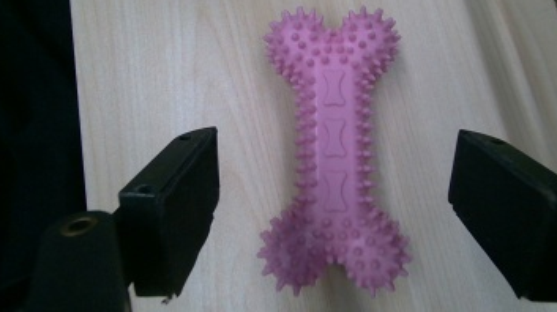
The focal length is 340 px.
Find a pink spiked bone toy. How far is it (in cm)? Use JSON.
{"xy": [332, 229], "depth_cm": 13.0}
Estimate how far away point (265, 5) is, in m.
0.180
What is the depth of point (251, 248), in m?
0.157
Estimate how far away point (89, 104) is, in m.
0.174
